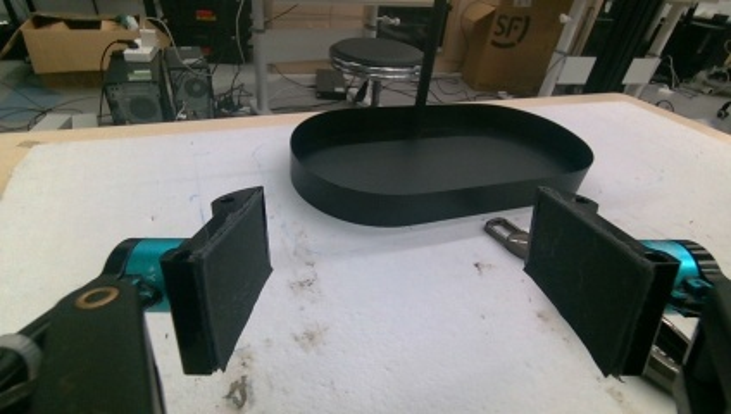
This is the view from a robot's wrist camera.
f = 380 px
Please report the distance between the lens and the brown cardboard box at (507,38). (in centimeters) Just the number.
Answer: 243.2
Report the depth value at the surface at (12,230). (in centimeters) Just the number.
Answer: 24.7
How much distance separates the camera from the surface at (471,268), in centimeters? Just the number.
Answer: 25.9
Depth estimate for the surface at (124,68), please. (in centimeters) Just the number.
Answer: 128.1
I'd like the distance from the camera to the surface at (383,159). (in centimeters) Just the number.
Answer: 37.1
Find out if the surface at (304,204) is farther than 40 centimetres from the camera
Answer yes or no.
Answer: No
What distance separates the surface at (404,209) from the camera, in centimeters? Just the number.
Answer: 27.8
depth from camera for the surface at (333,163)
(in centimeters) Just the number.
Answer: 35.5
